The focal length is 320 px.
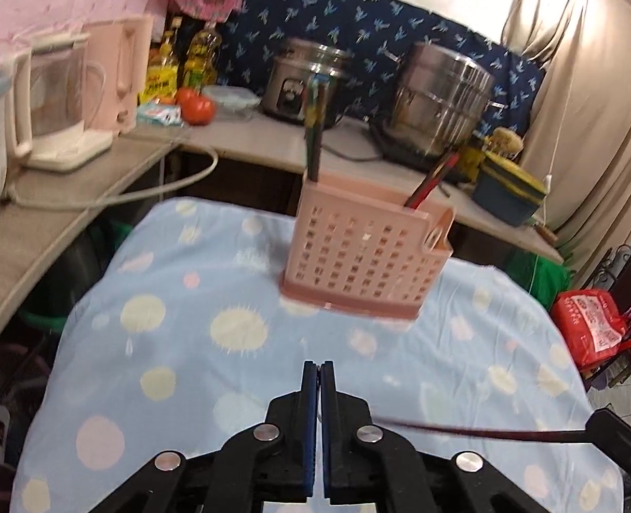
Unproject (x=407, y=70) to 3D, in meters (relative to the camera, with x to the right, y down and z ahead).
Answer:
(0.250, -0.524, 0.757)

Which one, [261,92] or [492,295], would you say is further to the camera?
[261,92]

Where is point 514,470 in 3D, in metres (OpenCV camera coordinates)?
(0.222, 0.230, 0.241)

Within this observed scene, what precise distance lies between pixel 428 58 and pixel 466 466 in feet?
2.963

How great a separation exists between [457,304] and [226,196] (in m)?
0.623

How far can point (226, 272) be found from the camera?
0.383 meters

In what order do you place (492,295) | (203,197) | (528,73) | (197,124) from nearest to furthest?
(492,295)
(197,124)
(203,197)
(528,73)

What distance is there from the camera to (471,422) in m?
0.288

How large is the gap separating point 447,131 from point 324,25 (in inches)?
23.15

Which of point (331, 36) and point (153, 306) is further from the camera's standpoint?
point (331, 36)

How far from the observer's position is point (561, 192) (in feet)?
3.331

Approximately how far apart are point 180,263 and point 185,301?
0.202ft

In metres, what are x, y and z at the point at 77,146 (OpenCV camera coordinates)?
(-0.388, -0.192, 0.396)

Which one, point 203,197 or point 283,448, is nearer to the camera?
point 283,448

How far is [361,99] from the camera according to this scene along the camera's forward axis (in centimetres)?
112.0

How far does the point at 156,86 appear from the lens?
687mm

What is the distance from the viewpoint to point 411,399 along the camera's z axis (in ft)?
0.990

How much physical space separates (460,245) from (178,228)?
2.545ft

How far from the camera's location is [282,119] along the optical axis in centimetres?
89.6

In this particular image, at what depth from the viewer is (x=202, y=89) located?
802 mm

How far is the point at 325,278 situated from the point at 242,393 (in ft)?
0.526

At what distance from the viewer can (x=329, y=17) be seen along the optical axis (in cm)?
89.8

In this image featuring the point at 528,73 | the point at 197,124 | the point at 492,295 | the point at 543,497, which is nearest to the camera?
the point at 543,497
